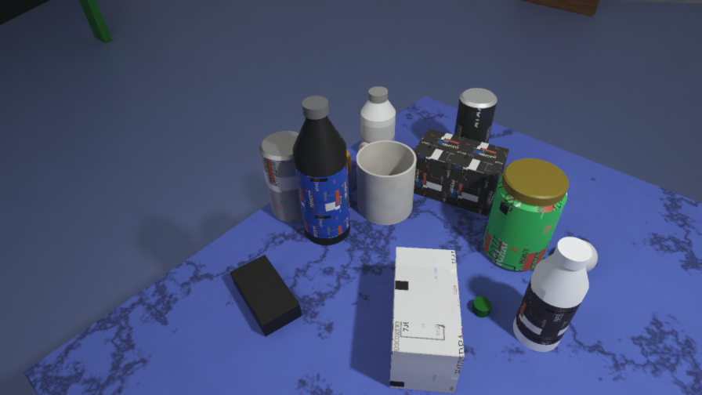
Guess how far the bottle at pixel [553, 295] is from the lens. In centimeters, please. Roughly 43.2 centimeters
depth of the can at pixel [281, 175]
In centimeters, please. Roughly 59.1 centimeters
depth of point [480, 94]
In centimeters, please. Roughly 64.8 centimeters
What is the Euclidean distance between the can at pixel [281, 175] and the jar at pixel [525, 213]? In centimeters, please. Roughly 30.5 centimeters
